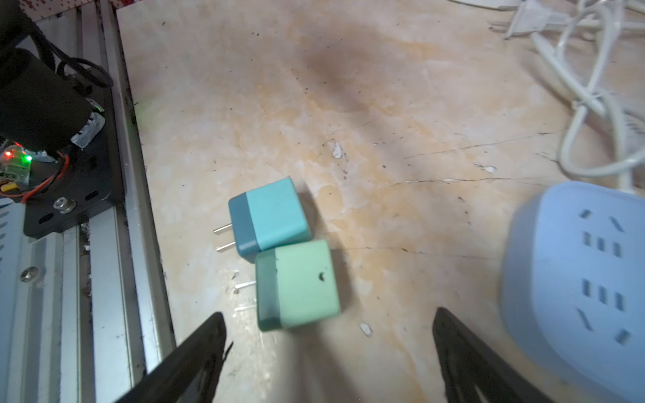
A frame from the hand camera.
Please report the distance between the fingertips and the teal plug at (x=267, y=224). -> Around 0.068 meters to the teal plug at (x=267, y=224).
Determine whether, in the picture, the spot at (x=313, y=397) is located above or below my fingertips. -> In the picture, the spot at (x=313, y=397) is below the fingertips.
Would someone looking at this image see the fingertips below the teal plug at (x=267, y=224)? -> Yes.
